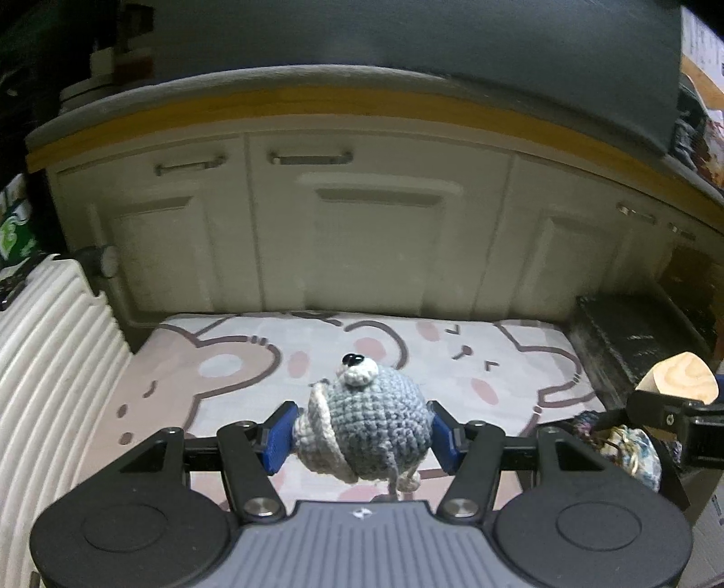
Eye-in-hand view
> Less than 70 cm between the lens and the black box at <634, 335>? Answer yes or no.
Yes
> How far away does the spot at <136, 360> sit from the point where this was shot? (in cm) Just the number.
44.3
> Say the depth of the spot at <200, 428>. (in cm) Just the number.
36.1
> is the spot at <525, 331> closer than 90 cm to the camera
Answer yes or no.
Yes
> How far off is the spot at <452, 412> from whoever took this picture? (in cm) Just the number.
40.5
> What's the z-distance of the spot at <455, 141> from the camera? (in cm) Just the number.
36.1
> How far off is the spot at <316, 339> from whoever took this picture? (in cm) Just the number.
48.8
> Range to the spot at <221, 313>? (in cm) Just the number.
53.2
